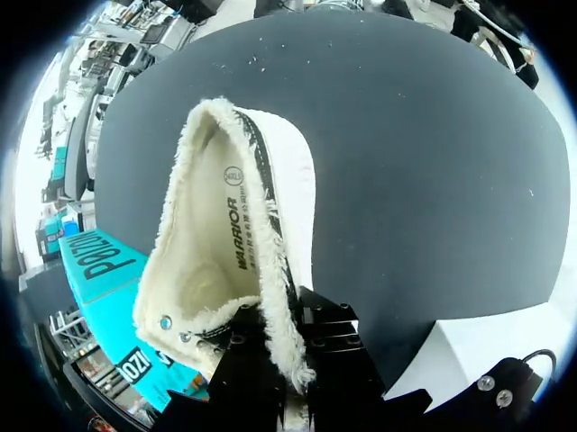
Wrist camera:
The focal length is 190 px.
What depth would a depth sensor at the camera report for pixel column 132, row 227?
25.3 cm.
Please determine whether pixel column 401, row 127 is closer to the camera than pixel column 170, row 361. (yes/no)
Yes.
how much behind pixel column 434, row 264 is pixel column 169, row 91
4.8 cm.
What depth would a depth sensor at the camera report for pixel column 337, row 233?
16.6 cm.
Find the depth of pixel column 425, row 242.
14.5 cm.
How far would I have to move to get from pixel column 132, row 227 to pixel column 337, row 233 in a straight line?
34.1 cm.
